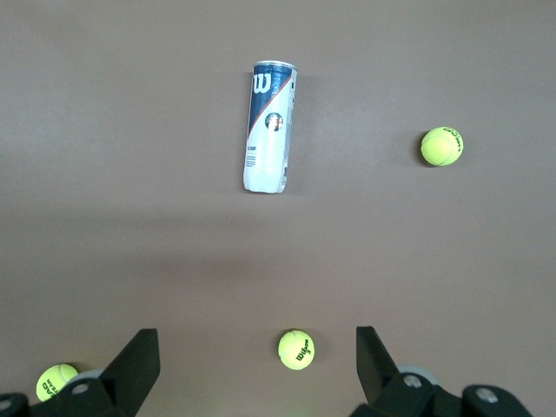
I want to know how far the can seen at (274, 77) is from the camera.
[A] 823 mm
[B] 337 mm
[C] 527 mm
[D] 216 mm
[C]

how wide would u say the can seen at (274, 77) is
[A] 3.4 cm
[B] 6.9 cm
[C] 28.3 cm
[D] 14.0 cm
[B]

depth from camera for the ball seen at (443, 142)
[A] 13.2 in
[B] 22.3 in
[B]

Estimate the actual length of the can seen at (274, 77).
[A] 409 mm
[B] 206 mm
[B]

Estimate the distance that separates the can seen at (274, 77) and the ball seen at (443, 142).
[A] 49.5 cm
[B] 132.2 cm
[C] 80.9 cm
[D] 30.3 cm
[D]

